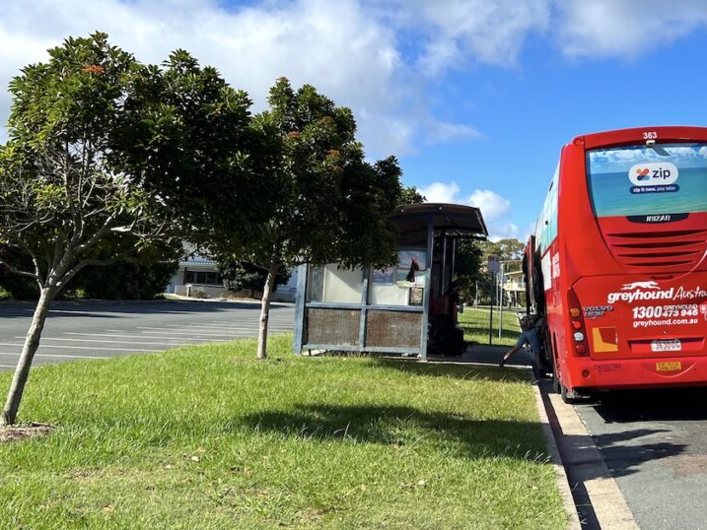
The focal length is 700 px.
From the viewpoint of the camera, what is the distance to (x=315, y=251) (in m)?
12.2

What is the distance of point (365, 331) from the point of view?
14538 millimetres

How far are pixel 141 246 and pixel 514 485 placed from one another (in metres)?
4.06

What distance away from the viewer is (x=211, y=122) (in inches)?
244

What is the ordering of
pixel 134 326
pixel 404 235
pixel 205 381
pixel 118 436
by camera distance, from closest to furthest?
pixel 118 436, pixel 205 381, pixel 404 235, pixel 134 326

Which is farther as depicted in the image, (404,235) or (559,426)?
(404,235)

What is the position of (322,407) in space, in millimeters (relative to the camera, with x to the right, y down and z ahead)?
(-357, 1681, 8264)

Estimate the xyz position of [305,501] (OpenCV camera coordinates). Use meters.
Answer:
(-0.32, 1.60, 4.73)

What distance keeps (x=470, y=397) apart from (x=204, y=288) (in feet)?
187

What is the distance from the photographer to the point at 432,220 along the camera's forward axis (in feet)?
47.4

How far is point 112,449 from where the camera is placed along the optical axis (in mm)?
5817

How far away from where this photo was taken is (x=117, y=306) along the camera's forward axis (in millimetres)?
35150

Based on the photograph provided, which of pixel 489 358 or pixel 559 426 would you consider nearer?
pixel 559 426

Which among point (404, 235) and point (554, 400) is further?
point (404, 235)

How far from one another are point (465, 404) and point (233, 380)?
3.33 metres

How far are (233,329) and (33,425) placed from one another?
55.6 feet

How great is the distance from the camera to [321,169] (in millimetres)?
11503

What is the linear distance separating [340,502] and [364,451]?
135 cm

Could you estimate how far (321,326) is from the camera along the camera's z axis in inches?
578

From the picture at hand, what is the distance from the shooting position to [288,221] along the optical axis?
11.9 m

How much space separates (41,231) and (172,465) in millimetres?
2969

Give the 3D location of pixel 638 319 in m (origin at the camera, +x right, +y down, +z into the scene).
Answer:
(3.38, 0.65, 8.12)

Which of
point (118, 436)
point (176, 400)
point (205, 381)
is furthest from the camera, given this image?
point (205, 381)
